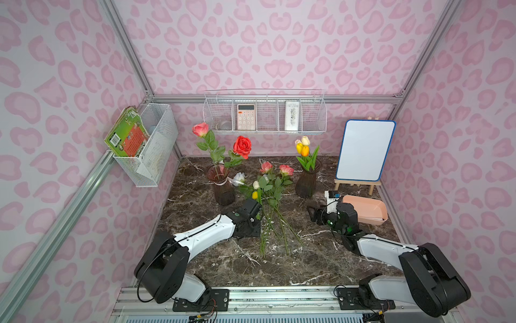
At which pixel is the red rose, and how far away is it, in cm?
(242, 145), 73.8 cm
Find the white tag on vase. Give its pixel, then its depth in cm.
(237, 179), 104.9 cm
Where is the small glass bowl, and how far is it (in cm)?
(223, 125), 94.0 cm
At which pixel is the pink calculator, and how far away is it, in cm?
(247, 113), 95.4 cm
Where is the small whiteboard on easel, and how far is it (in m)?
(362, 160), 0.961 m
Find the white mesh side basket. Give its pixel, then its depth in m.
(146, 170), 0.740 m
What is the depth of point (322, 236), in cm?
90.8
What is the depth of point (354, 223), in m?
0.692
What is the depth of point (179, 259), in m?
0.428
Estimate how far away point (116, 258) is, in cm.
76.1
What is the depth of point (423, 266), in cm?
44.4
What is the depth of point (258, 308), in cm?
73.4
